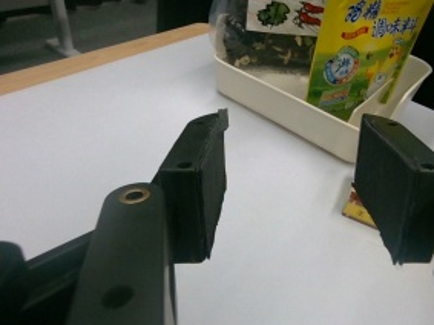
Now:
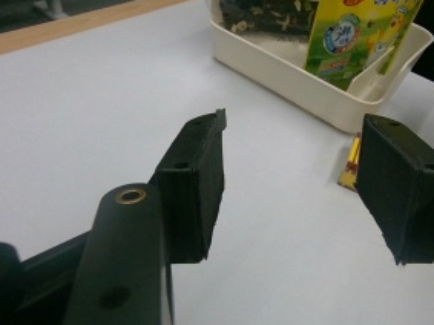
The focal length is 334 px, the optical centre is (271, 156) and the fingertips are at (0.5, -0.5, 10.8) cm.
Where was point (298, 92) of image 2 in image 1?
[300, 123]
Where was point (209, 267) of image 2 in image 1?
[218, 284]
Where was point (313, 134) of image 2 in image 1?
[317, 164]
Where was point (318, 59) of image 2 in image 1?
[319, 90]
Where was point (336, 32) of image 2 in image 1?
[336, 64]
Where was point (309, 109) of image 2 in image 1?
[311, 140]
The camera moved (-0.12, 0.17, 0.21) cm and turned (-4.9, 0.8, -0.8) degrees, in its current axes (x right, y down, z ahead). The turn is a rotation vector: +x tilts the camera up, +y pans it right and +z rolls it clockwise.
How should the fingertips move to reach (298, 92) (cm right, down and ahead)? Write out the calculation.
In image 1: (300, 123)
Lens distortion: small
With the camera's turn undone = (300, 123) rotated by (4.9, -0.8, 0.8) degrees = (296, 94)
Disparity in x = 296 - 298 = -2 px, too small to triangulate
Depth ≈ 36.5 cm
Right of the camera = (x - centre x) * depth / focal length = (298 - 271) * 36.5 / 334 = 3.0 cm
Down from the camera = (y - centre y) * depth / focal length = (92 - 156) * 36.5 / 334 = -7.0 cm
Offset = (right, down, depth) - fingertips = (3.0, -7.0, 36.5) - (0.5, -0.5, 10.8) = (2.5, -6.5, 25.7) cm
Would closing now pinch that exact spot? no
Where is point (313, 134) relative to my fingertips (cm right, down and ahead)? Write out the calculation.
In image 1: (317, 164)
Lens distortion: small
With the camera's turn undone = (317, 164) rotated by (4.9, -0.8, 0.8) degrees = (312, 136)
Disparity in y = 136 - 134 = 2 px, too small to triangulate
Depth ≈ 35.8 cm
Right of the camera = (x - centre x) * depth / focal length = (313 - 271) * 35.8 / 334 = 4.5 cm
Down from the camera = (y - centre y) * depth / focal length = (134 - 156) * 35.8 / 334 = -2.4 cm
Offset = (right, down, depth) - fingertips = (4.5, -2.4, 35.8) - (0.5, -0.5, 10.8) = (4.0, -1.9, 25.0) cm
Would closing now pinch that exact spot? no
